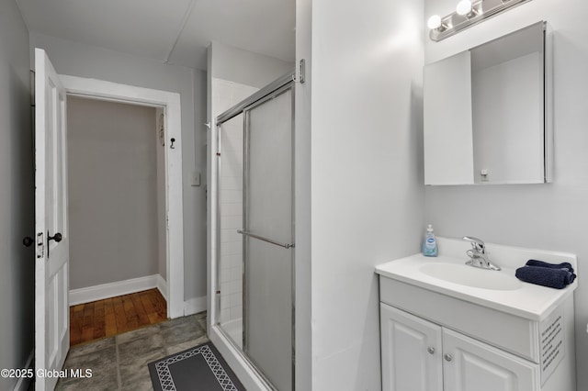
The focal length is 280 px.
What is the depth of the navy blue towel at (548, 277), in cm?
110.4
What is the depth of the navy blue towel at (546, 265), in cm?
118.5
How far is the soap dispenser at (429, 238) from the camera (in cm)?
160.1
